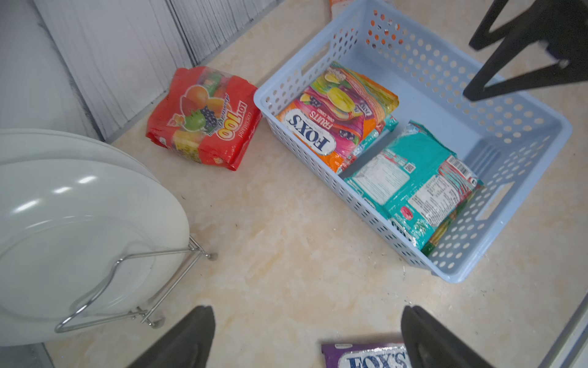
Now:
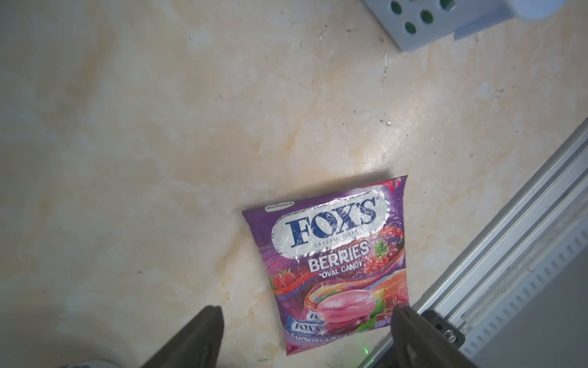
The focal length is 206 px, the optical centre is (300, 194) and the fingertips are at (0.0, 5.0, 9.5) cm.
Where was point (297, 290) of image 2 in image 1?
out of view
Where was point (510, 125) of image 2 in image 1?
[502, 315]
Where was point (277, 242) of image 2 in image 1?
out of view
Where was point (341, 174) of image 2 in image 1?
[381, 330]
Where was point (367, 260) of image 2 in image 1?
out of view
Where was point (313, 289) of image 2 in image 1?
out of view
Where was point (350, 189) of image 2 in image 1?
[387, 342]
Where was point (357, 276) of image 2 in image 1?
out of view
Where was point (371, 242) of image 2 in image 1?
out of view
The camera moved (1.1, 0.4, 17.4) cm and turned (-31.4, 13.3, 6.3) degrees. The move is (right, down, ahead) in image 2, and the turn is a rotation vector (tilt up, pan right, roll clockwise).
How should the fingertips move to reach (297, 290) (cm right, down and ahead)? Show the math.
In image 1: out of view, so can't triangulate
Depth: about 17.1 cm
Right of the camera: about -0.3 cm
Down from the camera: about 7.4 cm
From the fingertips = (right, down, depth) - fingertips = (-0.3, 7.4, 17.1) - (0.0, 5.0, 9.5) = (-0.3, 2.4, 7.6) cm
Would closing now pinch that exact spot? no
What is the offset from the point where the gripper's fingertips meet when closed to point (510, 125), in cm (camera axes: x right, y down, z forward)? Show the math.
In image 1: (502, 315)
Lens distortion: small
Without the rotation = (502, 315) rotated by (31.4, -13.3, -6.3) degrees = (413, 168)
Shift in x = 413 - 510 = -97 px
Pixels from centre = 413 - 300 = 113 px
Depth = (focal length * move right - pixels from centre * move ahead) / shift = (206 * 1.1 - 113 * 17.4) / (-97) = (226.6 - 1966.2) / (-97) = -1739.6 / (-97) = 17.9 cm
Right of the camera: about 18.3 cm
Down from the camera: about -5.7 cm
From the fingertips = (right, down, depth) - fingertips = (18.3, -5.7, 17.9) - (0.0, 5.0, 9.5) = (18.3, -10.7, 8.4) cm
Would closing now pinch that exact spot? no
